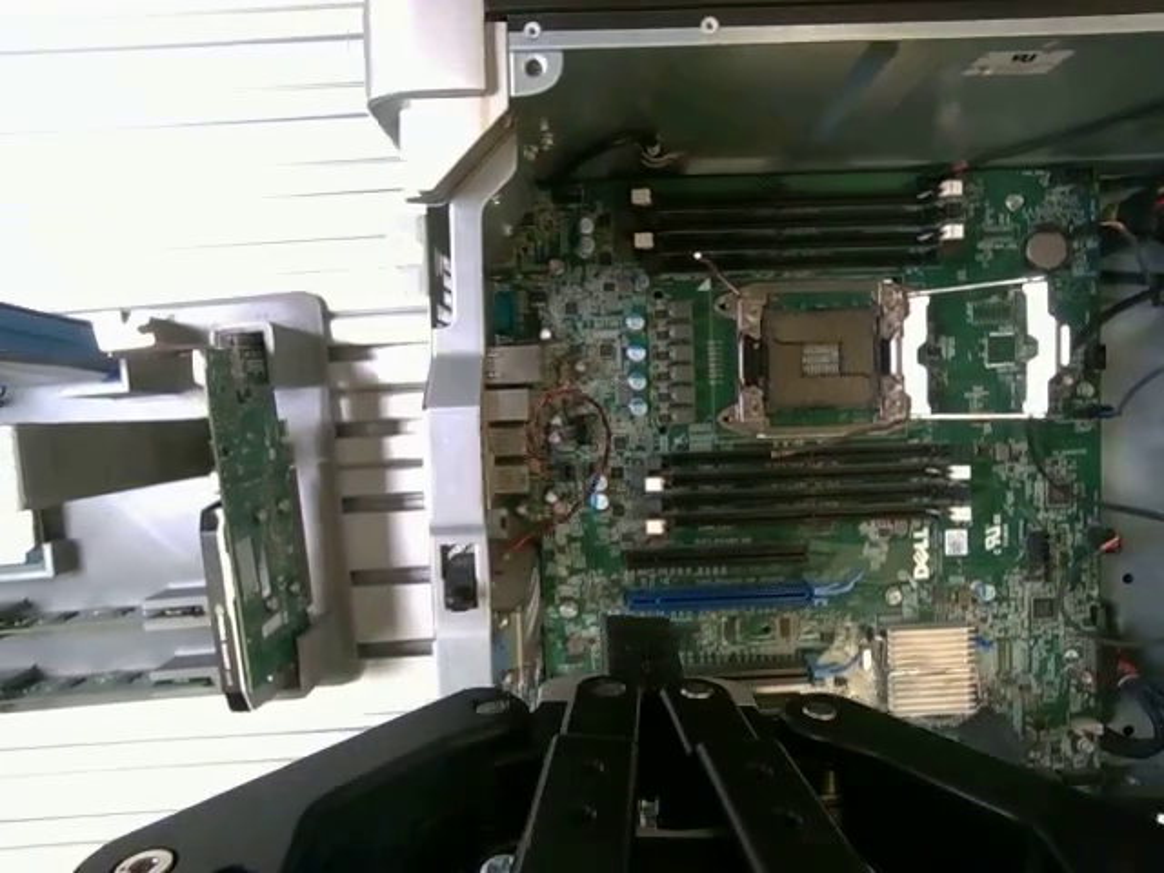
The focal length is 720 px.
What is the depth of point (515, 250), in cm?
35.4
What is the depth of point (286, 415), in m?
0.368
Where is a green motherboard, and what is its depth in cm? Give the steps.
Location: (935, 613)
Opposite edges: (529, 473), (1098, 468)
Span in the image = √((1098 - 529)² + (473 - 468)²) = 569 px
Real span ≈ 28.6 cm
Depth = focal length · real span / span in the image = 720 · 28.6 / 569 = 36.2 cm
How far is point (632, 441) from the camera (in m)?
0.359
